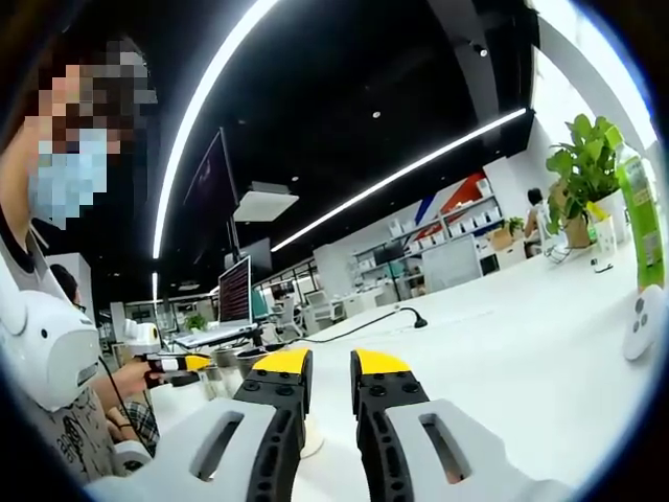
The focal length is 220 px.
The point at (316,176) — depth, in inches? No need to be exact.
That's 146 inches.

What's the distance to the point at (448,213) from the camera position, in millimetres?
Estimated at 4540 millimetres.

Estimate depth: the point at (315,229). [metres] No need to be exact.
Roughly 5.41 metres from the viewpoint.

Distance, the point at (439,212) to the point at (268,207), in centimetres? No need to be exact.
Roughly 386 centimetres in a straight line.

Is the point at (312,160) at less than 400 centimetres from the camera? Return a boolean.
true

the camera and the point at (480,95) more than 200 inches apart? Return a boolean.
false

